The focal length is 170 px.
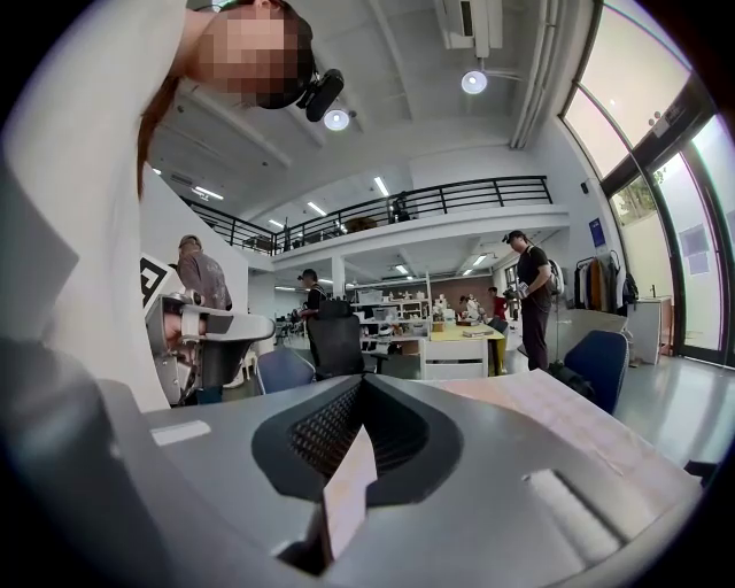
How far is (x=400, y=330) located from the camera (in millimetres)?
3977

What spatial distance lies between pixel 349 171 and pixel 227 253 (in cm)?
386.9

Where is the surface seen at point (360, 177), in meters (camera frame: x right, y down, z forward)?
(-0.216, -3.974, 5.441)

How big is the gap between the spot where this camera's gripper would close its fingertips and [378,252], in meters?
4.165

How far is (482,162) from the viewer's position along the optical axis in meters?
3.208

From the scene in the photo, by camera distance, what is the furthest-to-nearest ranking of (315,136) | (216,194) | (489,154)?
(216,194)
(315,136)
(489,154)

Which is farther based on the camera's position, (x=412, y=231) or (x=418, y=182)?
(x=418, y=182)

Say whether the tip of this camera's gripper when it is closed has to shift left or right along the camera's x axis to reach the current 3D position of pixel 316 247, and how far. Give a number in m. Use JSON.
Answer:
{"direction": "left", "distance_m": 1.274}

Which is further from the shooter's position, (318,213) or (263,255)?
(318,213)

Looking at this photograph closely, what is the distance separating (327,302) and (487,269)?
7.069 meters

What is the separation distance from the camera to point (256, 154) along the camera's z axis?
4.048 meters

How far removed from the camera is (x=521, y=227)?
8.715 ft

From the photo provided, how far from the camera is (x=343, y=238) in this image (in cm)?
399.6

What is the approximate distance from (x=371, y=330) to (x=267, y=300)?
4391 mm

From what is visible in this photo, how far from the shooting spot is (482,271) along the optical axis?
6.320 meters

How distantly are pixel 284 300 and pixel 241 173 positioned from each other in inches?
206.79

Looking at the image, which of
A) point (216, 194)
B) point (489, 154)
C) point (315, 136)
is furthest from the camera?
point (216, 194)

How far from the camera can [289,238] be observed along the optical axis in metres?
5.461

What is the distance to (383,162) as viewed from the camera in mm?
4051

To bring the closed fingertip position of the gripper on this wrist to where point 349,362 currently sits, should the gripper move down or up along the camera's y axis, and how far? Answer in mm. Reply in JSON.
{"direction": "down", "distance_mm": 596}

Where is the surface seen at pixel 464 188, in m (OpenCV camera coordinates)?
(2.259, -2.348, 3.344)

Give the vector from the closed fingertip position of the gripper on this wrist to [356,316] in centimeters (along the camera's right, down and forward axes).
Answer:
(-8.9, 20.0, 160.3)

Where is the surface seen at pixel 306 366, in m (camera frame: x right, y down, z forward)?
(-0.408, 0.516, 1.089)

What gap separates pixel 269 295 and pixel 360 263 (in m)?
3.752

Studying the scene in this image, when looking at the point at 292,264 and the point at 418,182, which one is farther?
the point at 292,264

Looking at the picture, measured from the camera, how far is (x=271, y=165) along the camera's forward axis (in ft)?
15.144

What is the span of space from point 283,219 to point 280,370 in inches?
332.65
